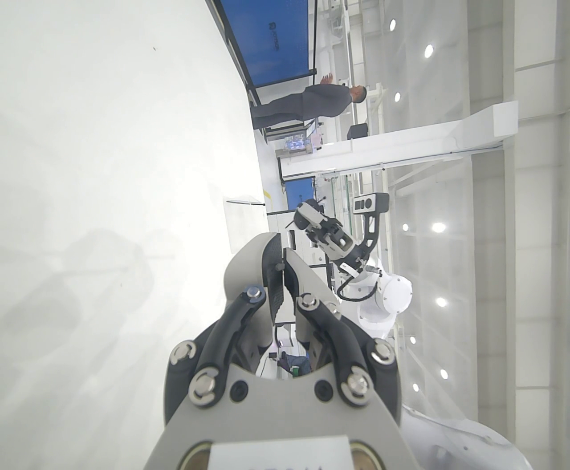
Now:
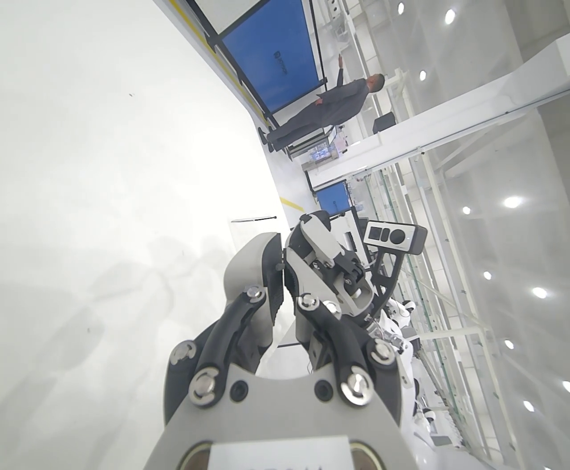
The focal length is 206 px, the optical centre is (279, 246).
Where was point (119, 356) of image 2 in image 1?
[143, 314]
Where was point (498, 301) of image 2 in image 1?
[413, 306]
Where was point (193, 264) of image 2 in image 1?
[196, 237]
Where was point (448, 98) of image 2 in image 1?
[414, 124]
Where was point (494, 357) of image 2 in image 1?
[400, 349]
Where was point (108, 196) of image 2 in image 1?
[139, 159]
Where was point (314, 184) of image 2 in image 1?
[284, 173]
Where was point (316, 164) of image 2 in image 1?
[290, 154]
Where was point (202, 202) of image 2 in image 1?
[205, 178]
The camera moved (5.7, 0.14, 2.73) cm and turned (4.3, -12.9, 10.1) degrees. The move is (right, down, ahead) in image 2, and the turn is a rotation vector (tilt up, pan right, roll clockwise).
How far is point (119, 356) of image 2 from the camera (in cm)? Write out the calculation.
Match in image 1: (143, 314)
Lens distortion: small
With the camera's turn undone = (143, 314) rotated by (-4.3, 12.9, -10.1) degrees = (212, 341)
Shift in x = 212 - 119 = 93 px
Pixels from centre = 212 - 279 = -67 px
Depth = (focal length · move right - pixels from centre · move ahead) / shift = (206 · 5.7 - (-67) · 2.73) / 93 = (1174.2 - (-182.91)) / 93 = 1357.11 / 93 = 14.6 cm
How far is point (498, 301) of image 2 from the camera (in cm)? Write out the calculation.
Match in image 1: (413, 306)
Lens distortion: too large to triangulate
Depth ≈ 289.8 cm
